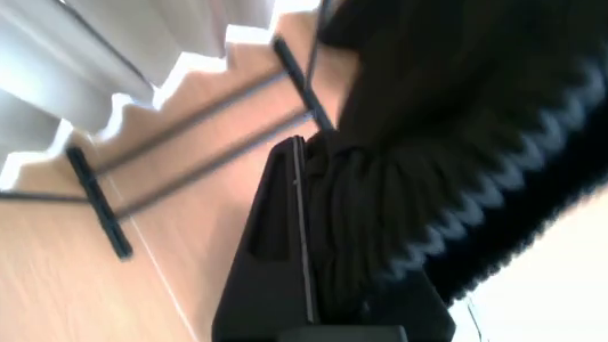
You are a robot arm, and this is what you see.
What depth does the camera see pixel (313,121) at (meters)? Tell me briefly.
The camera's distance to pixel (313,121) comes out to 1.24 metres.
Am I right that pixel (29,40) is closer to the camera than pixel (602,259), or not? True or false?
True
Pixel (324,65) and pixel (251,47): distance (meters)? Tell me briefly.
Between pixel (324,65) and pixel (251,47), the distance is 0.26 metres.
